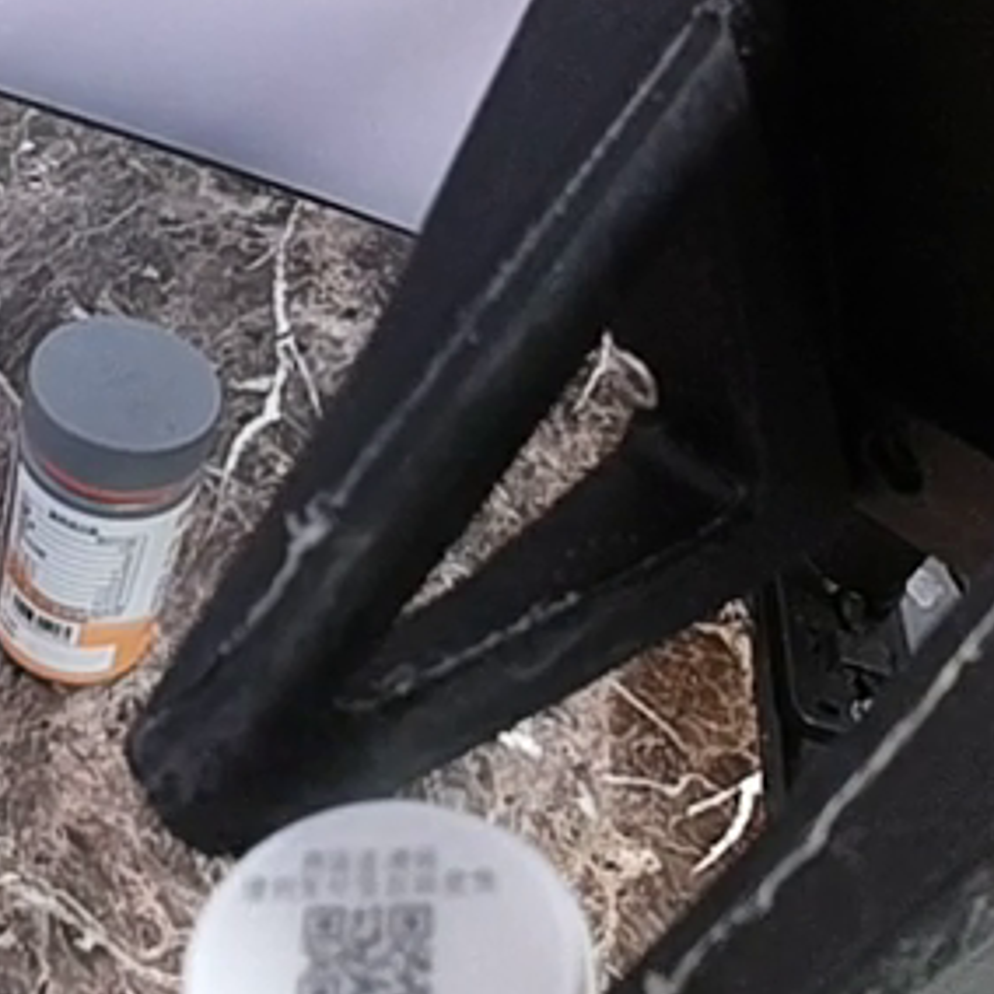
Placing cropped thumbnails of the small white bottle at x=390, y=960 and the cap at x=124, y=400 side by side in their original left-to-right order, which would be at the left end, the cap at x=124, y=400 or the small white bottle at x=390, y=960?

the cap

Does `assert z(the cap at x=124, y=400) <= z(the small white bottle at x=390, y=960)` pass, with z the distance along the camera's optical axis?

no

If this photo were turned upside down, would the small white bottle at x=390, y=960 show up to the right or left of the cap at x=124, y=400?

left

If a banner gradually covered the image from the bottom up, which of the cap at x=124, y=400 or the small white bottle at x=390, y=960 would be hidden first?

the small white bottle

